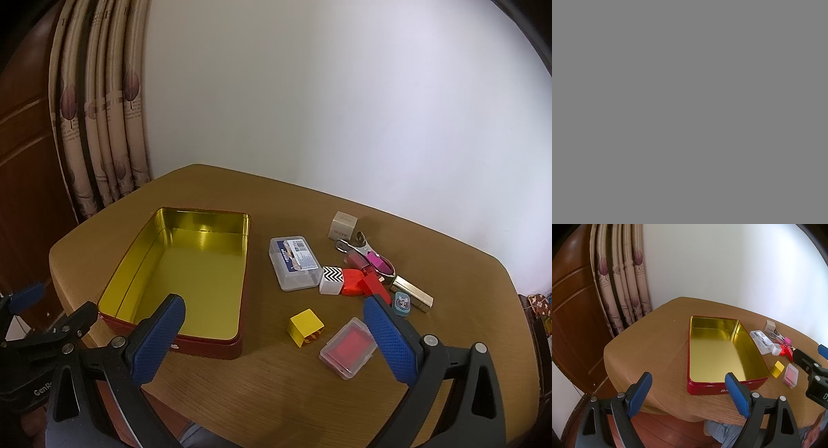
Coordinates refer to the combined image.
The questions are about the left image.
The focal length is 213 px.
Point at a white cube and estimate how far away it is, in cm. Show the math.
Location: (342, 226)
Opposite edges: (330, 224), (354, 231)
Apparent span = sqrt((354 - 330)**2 + (231 - 224)**2) = 25 px
Real span ~ 4.6 cm
Depth = focal length * real span / apparent span = 213 * 4.6 / 25 = 39.2 cm
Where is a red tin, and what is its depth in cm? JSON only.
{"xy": [179, 275], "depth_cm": 28.9}
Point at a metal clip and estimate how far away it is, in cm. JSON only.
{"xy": [347, 247], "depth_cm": 36.4}
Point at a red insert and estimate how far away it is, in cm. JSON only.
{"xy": [347, 348], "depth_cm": 20.3}
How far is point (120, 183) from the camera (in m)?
0.749
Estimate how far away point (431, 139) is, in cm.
37.7
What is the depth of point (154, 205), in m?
0.435
